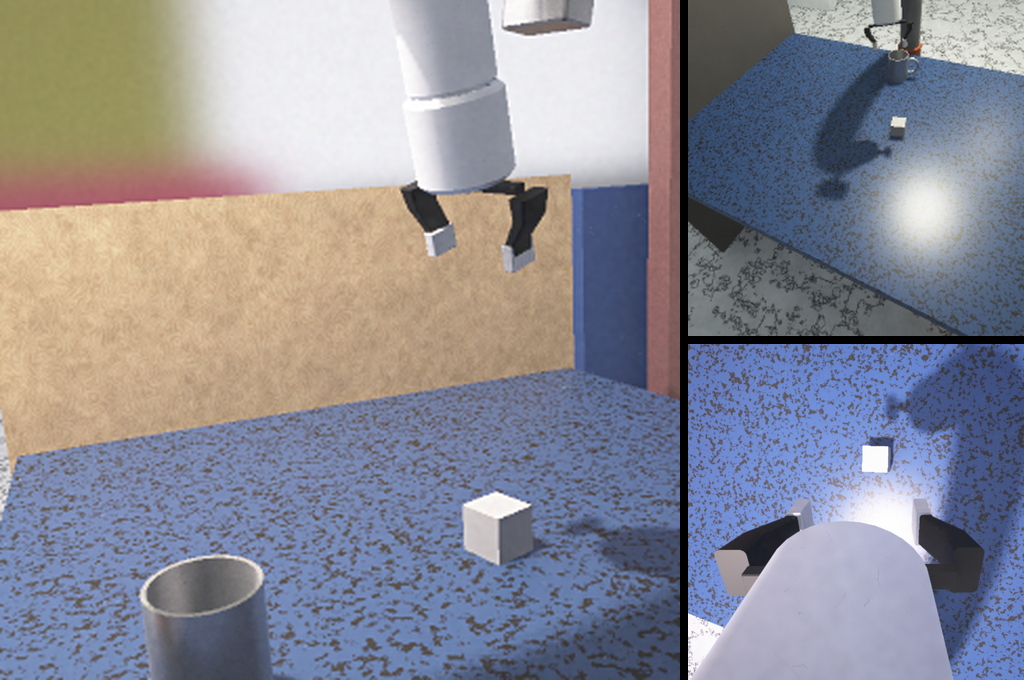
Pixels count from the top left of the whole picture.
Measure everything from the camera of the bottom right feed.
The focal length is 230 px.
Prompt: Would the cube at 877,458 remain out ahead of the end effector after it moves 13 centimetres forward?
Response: Yes.

